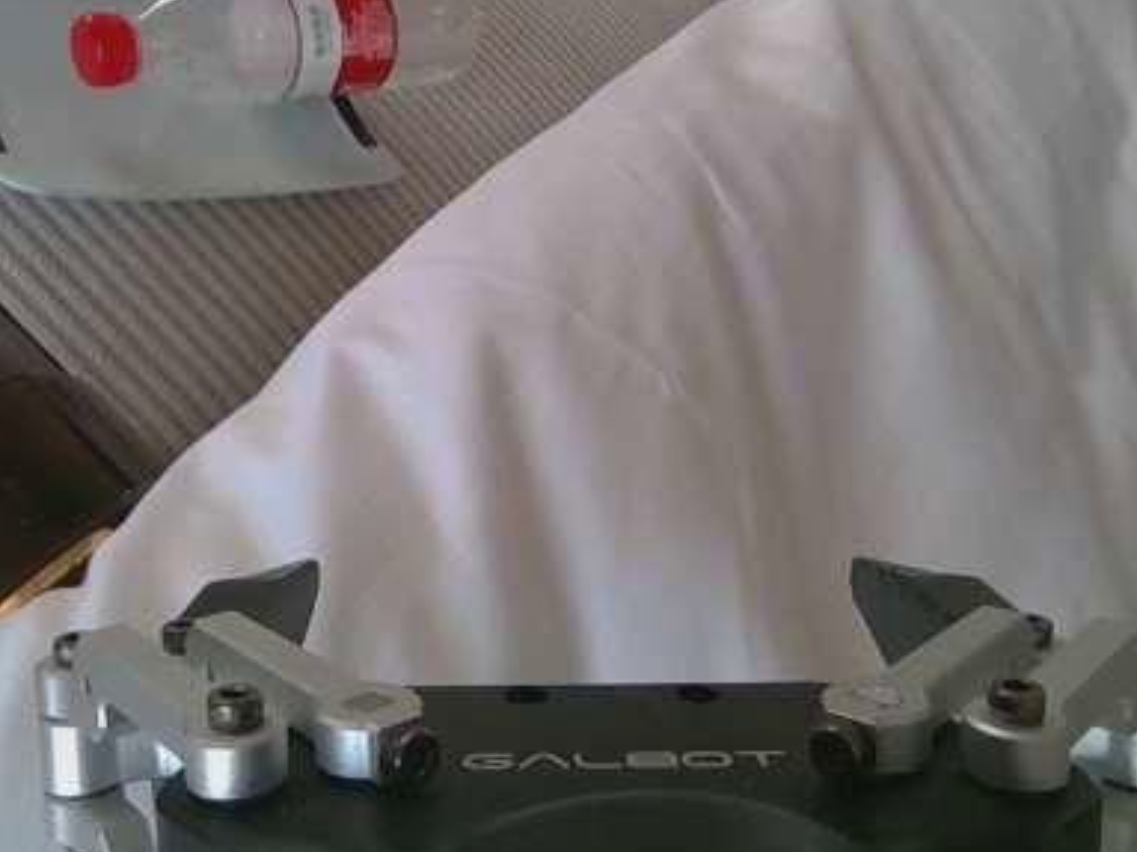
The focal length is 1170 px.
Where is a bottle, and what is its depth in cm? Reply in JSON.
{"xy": [253, 34], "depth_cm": 54.6}
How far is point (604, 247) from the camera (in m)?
0.35
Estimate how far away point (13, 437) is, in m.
0.27
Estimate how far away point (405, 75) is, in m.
0.60
